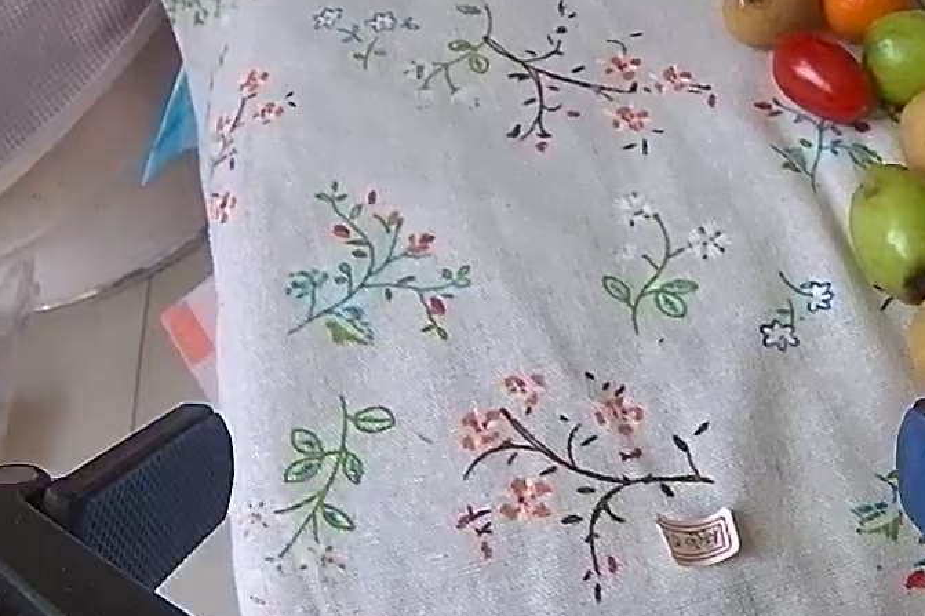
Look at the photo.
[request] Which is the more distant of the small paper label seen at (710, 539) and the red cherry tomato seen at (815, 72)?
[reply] red cherry tomato
